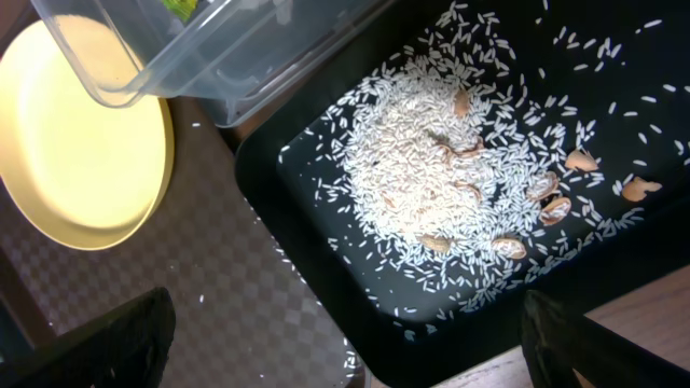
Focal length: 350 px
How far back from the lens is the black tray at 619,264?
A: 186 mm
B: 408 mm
A
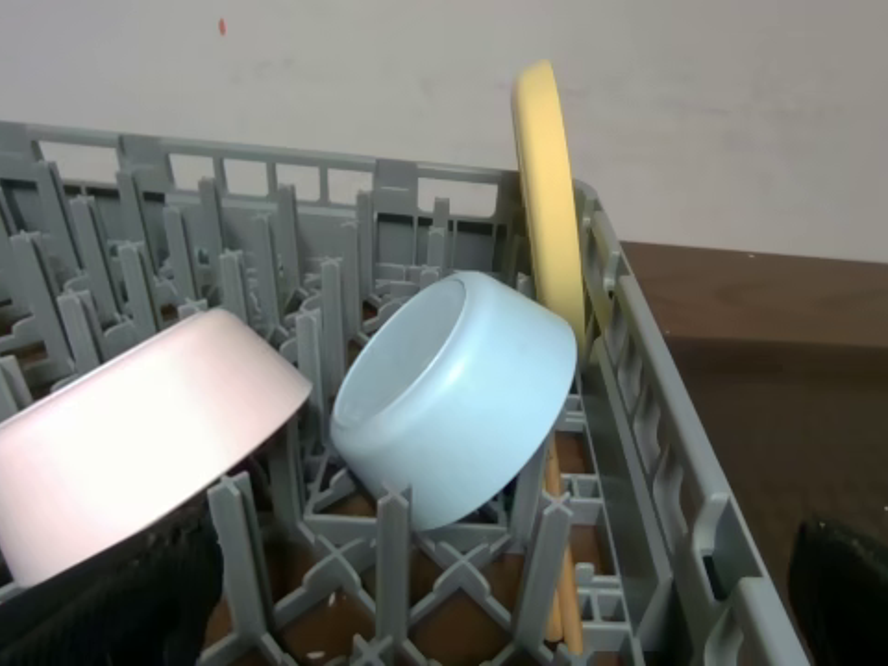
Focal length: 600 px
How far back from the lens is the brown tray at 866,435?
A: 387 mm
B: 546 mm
A
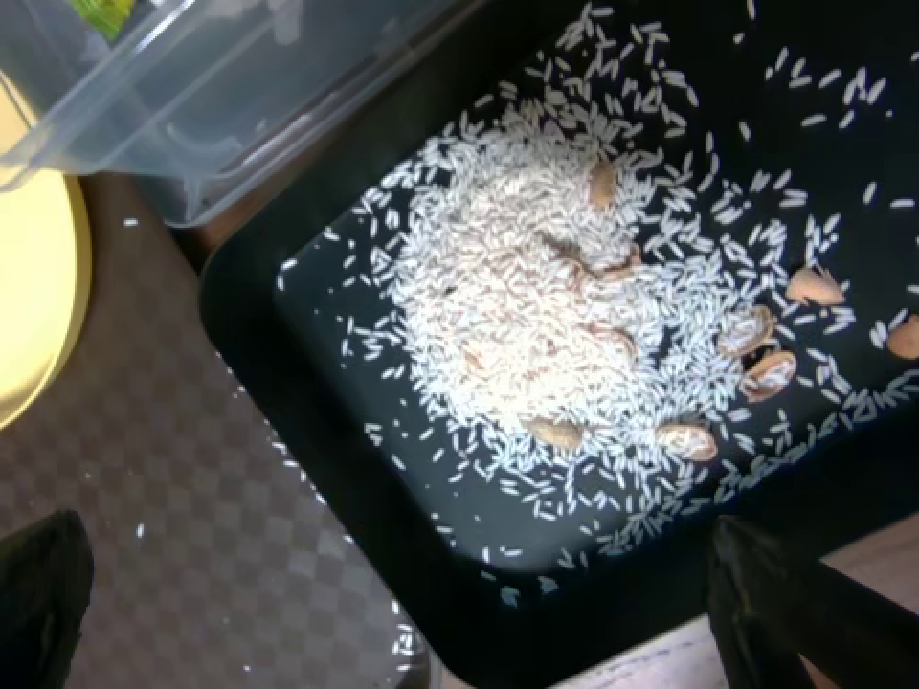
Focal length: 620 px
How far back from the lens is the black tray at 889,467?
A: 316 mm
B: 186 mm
B
